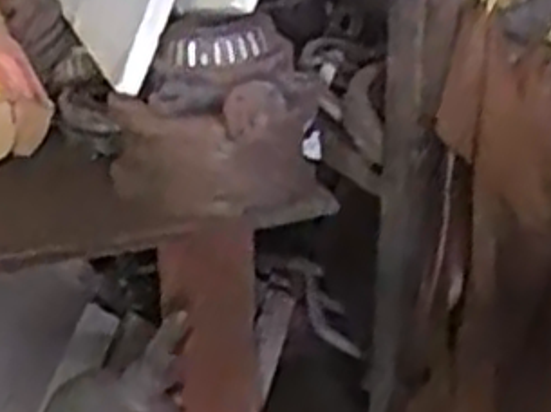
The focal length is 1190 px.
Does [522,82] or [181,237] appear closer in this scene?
[522,82]

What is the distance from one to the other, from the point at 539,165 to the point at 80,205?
501 millimetres

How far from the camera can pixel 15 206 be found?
1.290 meters

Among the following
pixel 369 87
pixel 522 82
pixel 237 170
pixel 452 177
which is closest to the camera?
pixel 522 82

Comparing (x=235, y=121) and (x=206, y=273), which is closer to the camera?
(x=235, y=121)

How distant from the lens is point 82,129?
1.439 metres

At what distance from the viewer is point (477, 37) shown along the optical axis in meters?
1.007

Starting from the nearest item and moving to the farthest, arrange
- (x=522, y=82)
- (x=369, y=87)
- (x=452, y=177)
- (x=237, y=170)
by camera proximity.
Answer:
(x=522, y=82) → (x=452, y=177) → (x=237, y=170) → (x=369, y=87)

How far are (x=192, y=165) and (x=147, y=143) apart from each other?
0.061 metres

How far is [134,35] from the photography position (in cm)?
121.7

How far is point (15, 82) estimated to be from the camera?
1406mm

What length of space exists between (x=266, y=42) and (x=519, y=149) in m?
0.330

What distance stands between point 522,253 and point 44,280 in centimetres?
69.0

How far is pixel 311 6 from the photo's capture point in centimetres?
177.3

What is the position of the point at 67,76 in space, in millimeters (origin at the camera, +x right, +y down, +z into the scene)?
(-256, -159, 1465)

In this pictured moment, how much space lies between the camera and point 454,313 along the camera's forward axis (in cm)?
122.0

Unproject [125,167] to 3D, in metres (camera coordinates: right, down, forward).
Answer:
(-0.160, -0.042, 1.278)

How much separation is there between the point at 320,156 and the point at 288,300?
0.292 m

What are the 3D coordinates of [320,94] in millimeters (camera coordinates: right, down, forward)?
(50, -124, 1328)

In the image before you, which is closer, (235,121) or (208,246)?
(235,121)

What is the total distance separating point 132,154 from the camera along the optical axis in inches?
49.89

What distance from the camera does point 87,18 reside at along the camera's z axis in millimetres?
1401

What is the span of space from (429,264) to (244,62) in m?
0.281
